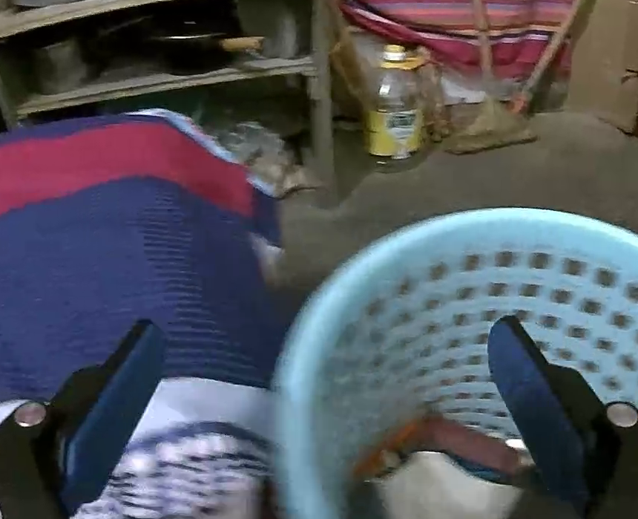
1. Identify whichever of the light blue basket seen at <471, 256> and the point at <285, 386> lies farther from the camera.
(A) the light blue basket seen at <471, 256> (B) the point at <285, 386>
(A)
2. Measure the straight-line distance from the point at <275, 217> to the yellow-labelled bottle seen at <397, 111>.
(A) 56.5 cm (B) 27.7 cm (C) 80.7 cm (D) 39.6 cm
(C)
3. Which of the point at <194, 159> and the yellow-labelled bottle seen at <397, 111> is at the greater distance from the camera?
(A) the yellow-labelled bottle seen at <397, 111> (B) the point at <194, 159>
(A)
